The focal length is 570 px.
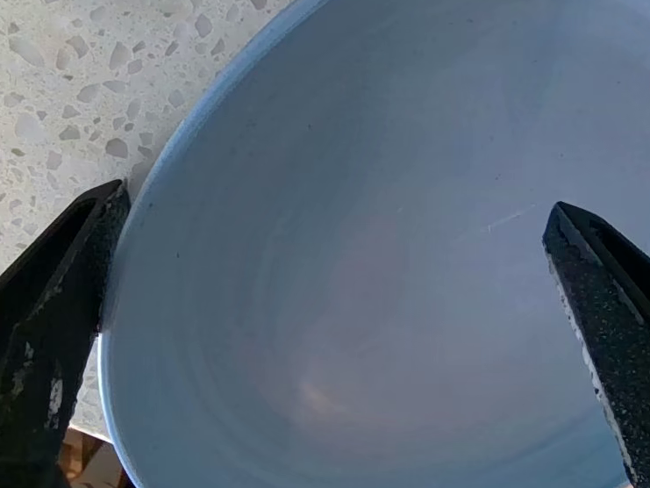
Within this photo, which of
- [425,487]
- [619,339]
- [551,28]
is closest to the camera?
[619,339]

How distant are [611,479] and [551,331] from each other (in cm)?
5.6

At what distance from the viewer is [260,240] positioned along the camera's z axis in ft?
0.443

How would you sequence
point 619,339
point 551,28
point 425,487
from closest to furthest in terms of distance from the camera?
point 619,339 < point 551,28 < point 425,487

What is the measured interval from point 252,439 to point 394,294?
0.056m

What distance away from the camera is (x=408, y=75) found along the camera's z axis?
126 mm

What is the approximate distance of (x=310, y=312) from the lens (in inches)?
5.99

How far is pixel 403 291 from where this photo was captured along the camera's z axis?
0.535 ft

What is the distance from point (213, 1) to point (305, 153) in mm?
37

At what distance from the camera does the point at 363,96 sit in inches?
4.84

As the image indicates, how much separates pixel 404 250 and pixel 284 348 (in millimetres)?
41

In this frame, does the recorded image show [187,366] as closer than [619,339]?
No

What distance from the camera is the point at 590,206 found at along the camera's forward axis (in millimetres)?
171

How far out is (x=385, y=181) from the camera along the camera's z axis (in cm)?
14.0

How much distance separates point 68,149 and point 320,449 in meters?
0.111

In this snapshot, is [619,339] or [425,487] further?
[425,487]

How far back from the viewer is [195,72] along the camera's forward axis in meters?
0.121

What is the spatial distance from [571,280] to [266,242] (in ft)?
0.217

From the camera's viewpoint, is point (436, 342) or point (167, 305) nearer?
point (167, 305)

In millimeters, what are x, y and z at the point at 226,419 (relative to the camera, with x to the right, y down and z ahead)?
(-26, 46, 148)

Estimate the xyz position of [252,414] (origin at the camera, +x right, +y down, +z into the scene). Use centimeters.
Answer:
(-2.0, 4.6, 15.3)

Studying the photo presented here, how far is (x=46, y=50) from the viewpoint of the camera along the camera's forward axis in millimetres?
108

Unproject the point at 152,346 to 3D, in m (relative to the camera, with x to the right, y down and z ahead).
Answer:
(-0.039, 0.023, 0.127)
